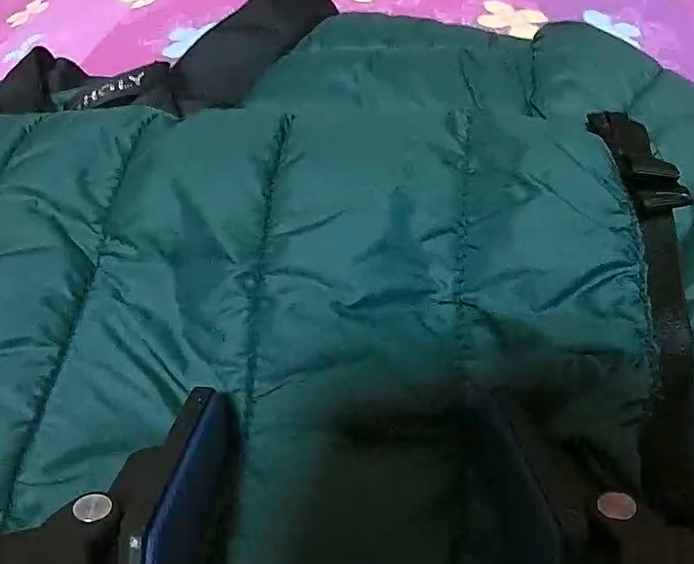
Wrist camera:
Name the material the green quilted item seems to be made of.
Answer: Padded synthetic fabric, like nylon
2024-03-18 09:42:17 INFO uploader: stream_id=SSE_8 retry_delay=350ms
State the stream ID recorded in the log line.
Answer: The stream ID is SSE_8.
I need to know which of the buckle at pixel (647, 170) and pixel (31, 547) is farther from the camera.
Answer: buckle at pixel (647, 170)
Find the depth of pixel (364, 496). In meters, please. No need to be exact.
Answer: 0.10
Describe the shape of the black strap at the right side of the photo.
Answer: It is a long, narrow, flat band.
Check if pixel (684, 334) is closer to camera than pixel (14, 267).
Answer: Yes.
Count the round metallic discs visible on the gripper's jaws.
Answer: Two
